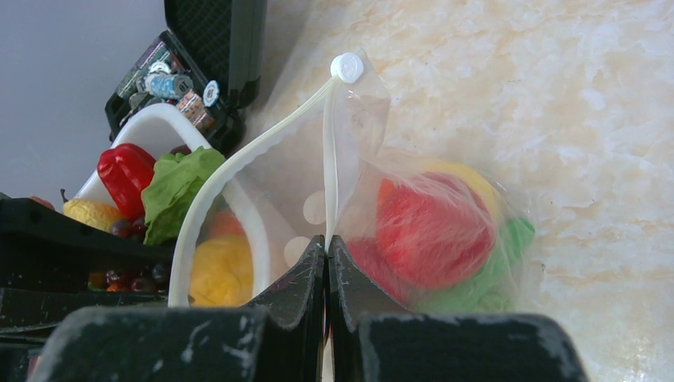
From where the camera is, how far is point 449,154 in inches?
14.57

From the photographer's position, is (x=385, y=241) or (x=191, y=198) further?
(x=191, y=198)

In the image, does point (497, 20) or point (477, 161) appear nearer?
point (477, 161)

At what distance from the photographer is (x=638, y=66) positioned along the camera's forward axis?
1.014 ft

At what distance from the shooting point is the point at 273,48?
1.868ft

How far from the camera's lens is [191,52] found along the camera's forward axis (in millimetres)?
585

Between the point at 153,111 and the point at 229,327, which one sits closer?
the point at 229,327

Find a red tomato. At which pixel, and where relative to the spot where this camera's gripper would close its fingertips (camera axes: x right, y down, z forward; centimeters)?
[433,231], offset (6.5, 0.3, 6.9)

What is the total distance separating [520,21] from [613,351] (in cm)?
33.2

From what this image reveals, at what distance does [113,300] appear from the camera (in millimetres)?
233

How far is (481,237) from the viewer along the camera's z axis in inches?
8.77

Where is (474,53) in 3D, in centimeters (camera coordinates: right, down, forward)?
(15.8, -16.0, 39.1)

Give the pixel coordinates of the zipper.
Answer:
(240, 155)

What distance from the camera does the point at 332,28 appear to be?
515mm

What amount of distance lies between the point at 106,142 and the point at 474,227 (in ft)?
2.669

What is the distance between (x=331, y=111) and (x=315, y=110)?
0.034 ft

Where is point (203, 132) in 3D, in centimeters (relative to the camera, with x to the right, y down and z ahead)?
(-20.0, -9.0, 51.1)

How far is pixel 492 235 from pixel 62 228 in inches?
10.81

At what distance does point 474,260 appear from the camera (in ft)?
0.727
